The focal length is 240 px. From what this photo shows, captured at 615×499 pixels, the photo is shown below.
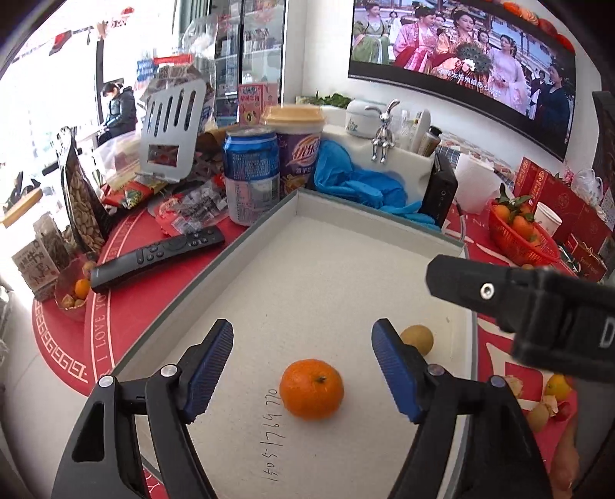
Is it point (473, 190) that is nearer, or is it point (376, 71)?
point (473, 190)

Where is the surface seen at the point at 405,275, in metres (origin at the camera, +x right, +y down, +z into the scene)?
(0.106, 0.013, 0.224)

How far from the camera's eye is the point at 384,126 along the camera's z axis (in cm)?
24.0

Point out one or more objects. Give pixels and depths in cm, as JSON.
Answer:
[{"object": "small orange", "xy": [311, 389], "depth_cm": 11.1}, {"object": "shallow grey tray", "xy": [346, 246], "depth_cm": 25.3}, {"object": "yellow-brown round fruit", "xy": [417, 339], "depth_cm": 14.4}, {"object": "remote", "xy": [158, 255], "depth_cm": 20.7}]

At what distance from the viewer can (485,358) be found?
0.154m

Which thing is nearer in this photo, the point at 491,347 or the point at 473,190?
the point at 491,347

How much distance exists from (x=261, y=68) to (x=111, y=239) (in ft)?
6.749

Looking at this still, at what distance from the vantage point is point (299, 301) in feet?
0.644

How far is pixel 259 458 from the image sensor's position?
0.103 meters

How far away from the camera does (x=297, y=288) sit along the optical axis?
207 mm

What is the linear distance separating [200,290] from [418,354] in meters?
0.150

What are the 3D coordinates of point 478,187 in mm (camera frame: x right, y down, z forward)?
(328, -139, 332)

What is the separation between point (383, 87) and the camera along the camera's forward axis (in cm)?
136.6

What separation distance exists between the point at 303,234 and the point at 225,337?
178 mm

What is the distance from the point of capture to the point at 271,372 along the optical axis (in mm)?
148

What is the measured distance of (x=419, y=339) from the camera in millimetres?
143

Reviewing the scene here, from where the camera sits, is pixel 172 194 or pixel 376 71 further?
pixel 376 71

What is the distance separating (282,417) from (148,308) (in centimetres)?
15.0
